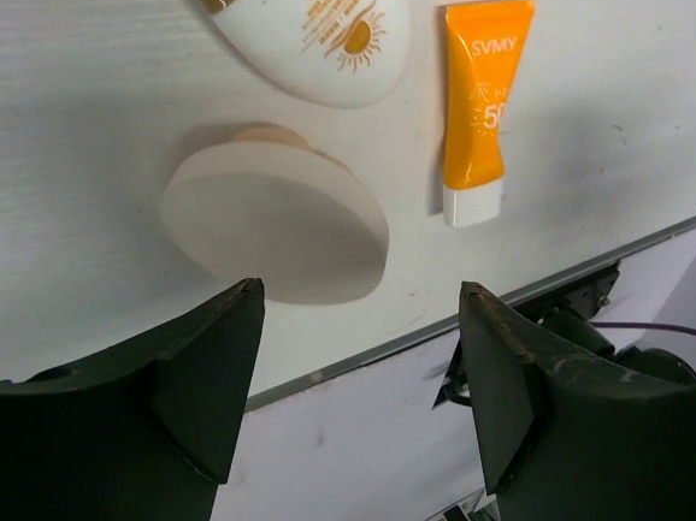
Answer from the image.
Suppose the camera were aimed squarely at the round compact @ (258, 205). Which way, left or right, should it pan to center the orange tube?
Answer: right
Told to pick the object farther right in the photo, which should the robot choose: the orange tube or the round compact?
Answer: the orange tube
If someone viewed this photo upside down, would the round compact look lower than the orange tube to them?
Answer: no
